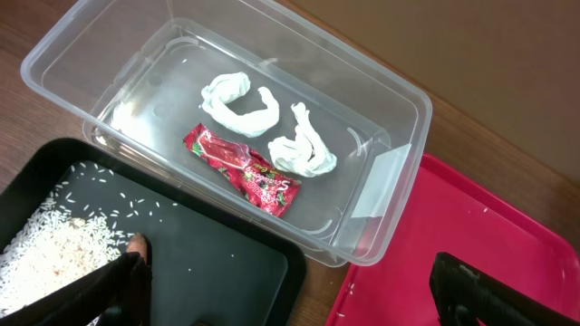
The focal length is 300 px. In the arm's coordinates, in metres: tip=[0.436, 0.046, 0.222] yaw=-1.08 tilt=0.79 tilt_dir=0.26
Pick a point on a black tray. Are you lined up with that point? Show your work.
Black tray: pixel (230, 270)
Where the gripper would land if lowered vertically: (239, 260)
Offset right in the picture ≈ -0.009 m
Offset up in the picture ≈ -0.010 m
Picture right, in the arm's axes = (cos(yaw), sin(yaw)) = (cos(-1.08), sin(-1.08)) = (0.471, -0.882)
Picture up, in the arm's axes = (-sin(yaw), cos(yaw)) = (0.882, 0.471)
Move = offset right × picture right + offset up × picture up = -0.009 × (0.471, -0.882) + (-0.010) × (0.882, 0.471) = (-0.013, 0.003) m
Target = tip + move = (0.436, 0.046) + (-0.013, 0.003) = (0.423, 0.049) m
Length of the move = √((-0.013)² + 0.003²) = 0.013 m
Lined up (within 0.02 m)? 0.013 < 0.02, so yes
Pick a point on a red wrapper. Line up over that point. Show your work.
Red wrapper: pixel (265, 186)
Where the gripper would land if lowered vertically: (239, 260)
Offset right in the picture ≈ 0.022 m
Offset up in the picture ≈ 0.078 m
Picture right, in the arm's axes = (cos(yaw), sin(yaw)) = (cos(-1.08), sin(-1.08)) = (0.471, -0.882)
Picture up, in the arm's axes = (-sin(yaw), cos(yaw)) = (0.882, 0.471)
Move = offset right × picture right + offset up × picture up = 0.022 × (0.471, -0.882) + 0.078 × (0.882, 0.471) = (0.079, 0.017) m
Target = tip + move = (0.436, 0.046) + (0.079, 0.017) = (0.515, 0.063) m
Length of the move = √(0.079² + 0.017²) = 0.081 m
Lined up before moving (within 0.02 m)? 0.081 ≥ 0.02, so no
